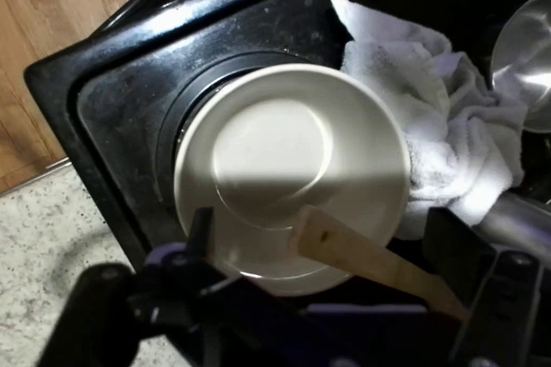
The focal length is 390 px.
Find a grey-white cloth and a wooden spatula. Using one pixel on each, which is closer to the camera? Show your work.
Grey-white cloth: at (433, 129), depth ≈ 25.3 cm
Wooden spatula: at (358, 251), depth ≈ 22.9 cm
Compare the depths: 22.9 < 25.3
Closer: wooden spatula
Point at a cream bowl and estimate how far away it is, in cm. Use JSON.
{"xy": [293, 69], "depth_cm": 23.7}
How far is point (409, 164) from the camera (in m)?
0.259
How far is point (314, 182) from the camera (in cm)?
33.1
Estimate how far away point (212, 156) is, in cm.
30.9
